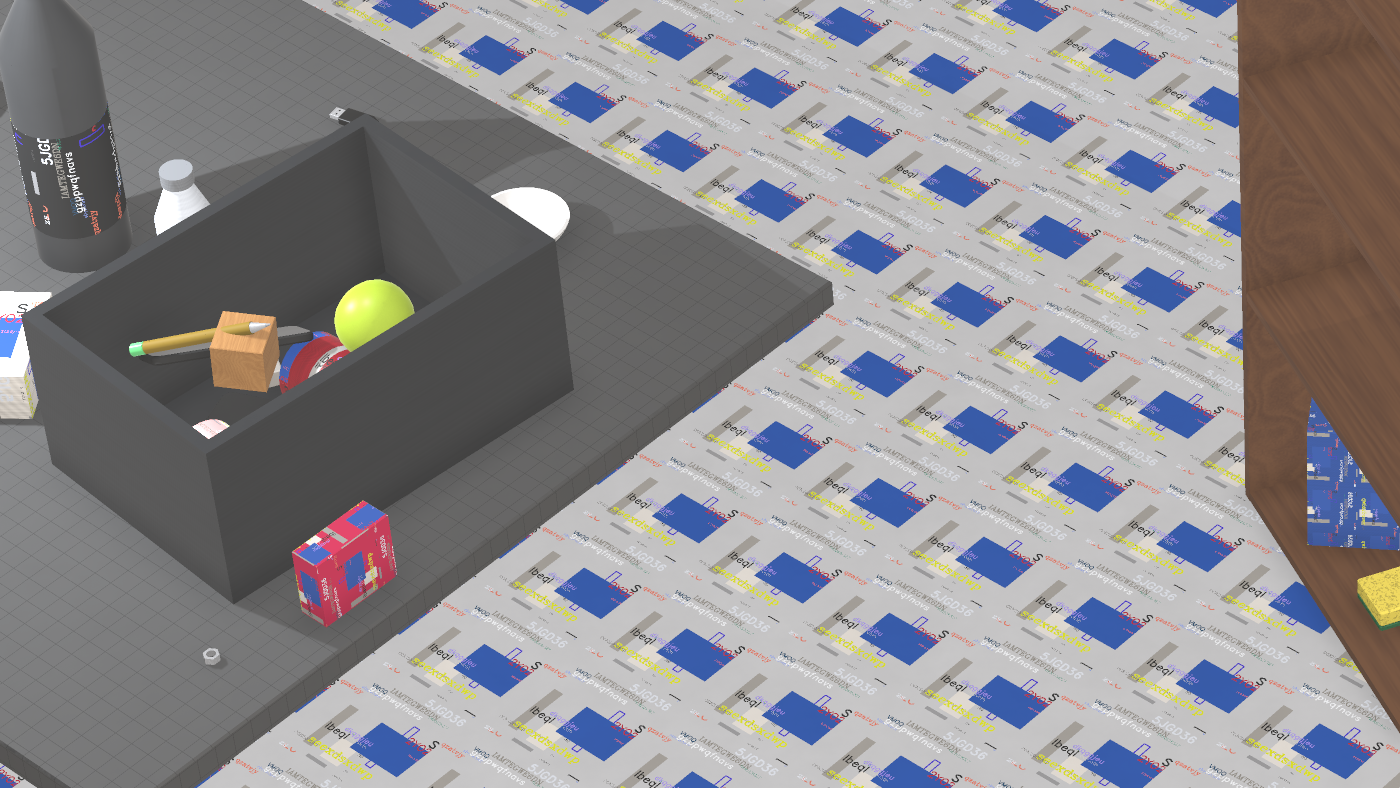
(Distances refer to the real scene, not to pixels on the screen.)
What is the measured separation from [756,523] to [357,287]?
1255 millimetres

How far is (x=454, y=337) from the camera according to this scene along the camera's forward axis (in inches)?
180.22

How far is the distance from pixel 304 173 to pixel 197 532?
0.38 metres

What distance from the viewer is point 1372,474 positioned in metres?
5.35

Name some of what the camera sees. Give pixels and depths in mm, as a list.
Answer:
- block (244, 354): 4558 mm

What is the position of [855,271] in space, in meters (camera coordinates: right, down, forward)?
(0.177, -0.139, 6.108)

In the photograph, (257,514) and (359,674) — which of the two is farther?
(359,674)

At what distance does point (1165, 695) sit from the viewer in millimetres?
5549

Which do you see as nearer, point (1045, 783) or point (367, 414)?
point (367, 414)

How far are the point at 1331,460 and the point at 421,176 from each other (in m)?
1.29

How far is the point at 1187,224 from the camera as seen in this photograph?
612.5 centimetres

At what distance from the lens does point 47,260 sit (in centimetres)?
490.4

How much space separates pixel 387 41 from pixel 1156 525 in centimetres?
128.6

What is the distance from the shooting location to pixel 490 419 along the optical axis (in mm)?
4660

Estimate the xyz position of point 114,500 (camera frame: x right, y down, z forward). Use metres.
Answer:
(-0.504, 0.092, 4.631)

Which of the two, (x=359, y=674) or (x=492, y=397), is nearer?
(x=492, y=397)

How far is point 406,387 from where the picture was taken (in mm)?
4565

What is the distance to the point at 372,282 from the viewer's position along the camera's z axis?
4.62m
